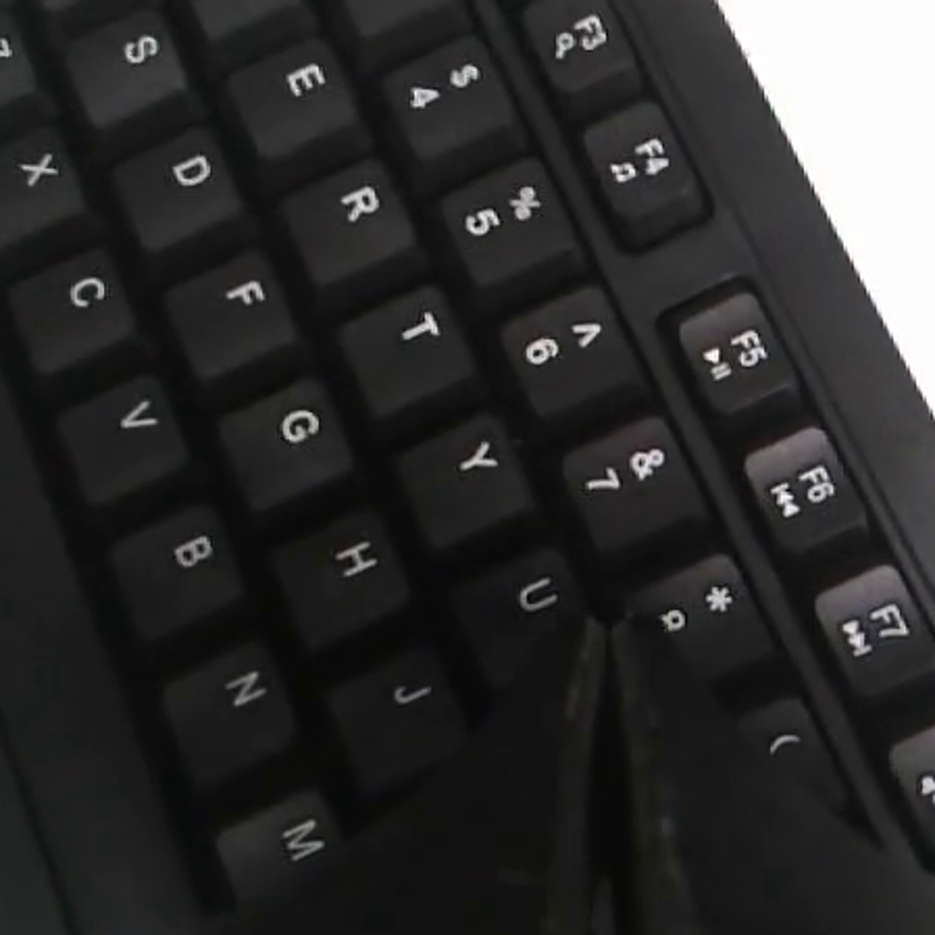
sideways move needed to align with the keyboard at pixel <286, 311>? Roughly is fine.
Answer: Left 0.04 m
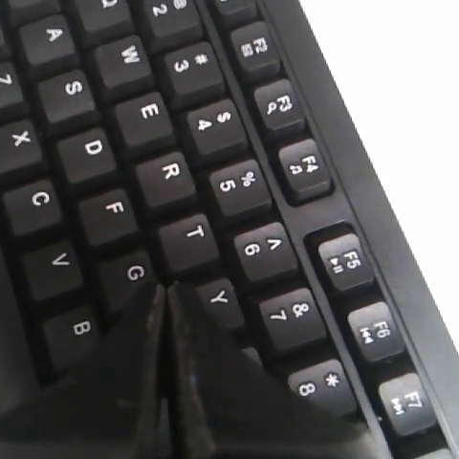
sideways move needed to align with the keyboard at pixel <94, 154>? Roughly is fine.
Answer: Left 0.02 m
